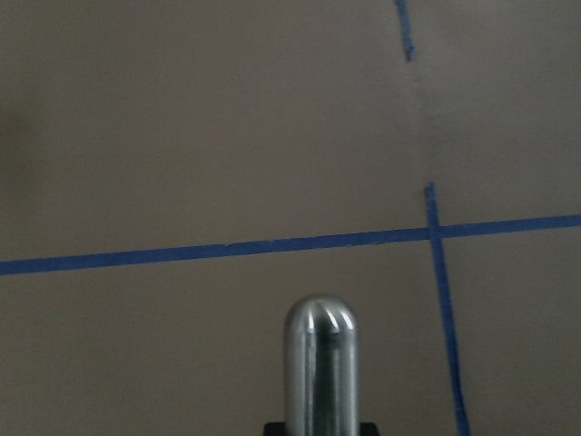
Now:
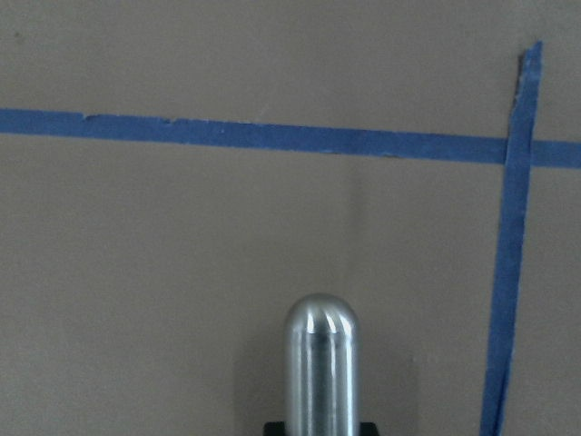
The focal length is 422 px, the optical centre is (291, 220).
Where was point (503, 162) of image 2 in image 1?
[429, 238]
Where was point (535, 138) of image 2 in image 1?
[440, 225]
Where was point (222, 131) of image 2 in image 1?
[297, 243]
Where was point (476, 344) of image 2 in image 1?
[436, 328]
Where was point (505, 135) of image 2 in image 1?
[427, 226]
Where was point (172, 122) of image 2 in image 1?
[271, 242]
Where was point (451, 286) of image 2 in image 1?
[419, 301]
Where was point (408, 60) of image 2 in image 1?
[377, 198]
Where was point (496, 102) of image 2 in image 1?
[419, 211]
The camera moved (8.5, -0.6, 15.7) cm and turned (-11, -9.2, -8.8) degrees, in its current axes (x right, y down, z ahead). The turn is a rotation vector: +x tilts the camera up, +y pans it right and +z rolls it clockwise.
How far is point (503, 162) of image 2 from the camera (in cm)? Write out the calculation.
Same point in image 1: (429, 238)
Lens distortion: small
Without the rotation = (429, 238) rotated by (11, 9.2, 8.8) degrees = (511, 183)
Parallax in y = 183 - 162 = 21 px
Pixels from centre = 183 - 220 = -37 px
Depth = (focal length * move down - pixels from centre * move ahead) / parallax = (422 * (-0.6) - (-37) * 15.7) / 21 = (-253.2 - (-580.9)) / 21 = 327.7 / 21 = 15.6 cm
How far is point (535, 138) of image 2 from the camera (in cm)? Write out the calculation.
Same point in image 1: (440, 225)
Lens distortion: small
Without the rotation = (440, 225) rotated by (11, 9.2, 8.8) degrees = (527, 171)
Parallax in y = 171 - 138 = 33 px
Pixels from centre = 171 - 220 = -49 px
Depth = (focal length * move down - pixels from centre * move ahead) / parallax = (422 * (-0.6) - (-49) * 15.7) / 33 = (-253.2 - (-769.3)) / 33 = 516.1 / 33 = 15.6 cm
